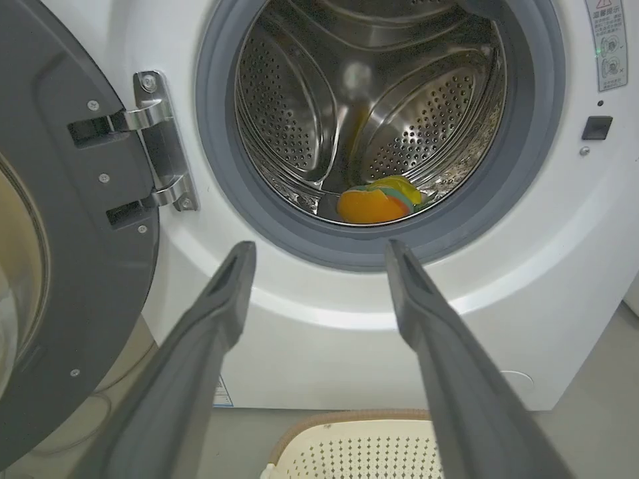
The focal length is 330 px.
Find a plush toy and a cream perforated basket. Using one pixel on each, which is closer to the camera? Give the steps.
Plush toy: at (381, 201), depth ≈ 57.8 cm
Cream perforated basket: at (360, 444), depth ≈ 43.0 cm
Comparison: 43.0 < 57.8
Closer: cream perforated basket
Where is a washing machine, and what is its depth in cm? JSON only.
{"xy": [147, 132], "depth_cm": 31.1}
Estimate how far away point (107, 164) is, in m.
0.27
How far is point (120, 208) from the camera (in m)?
0.30
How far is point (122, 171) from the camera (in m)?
0.28
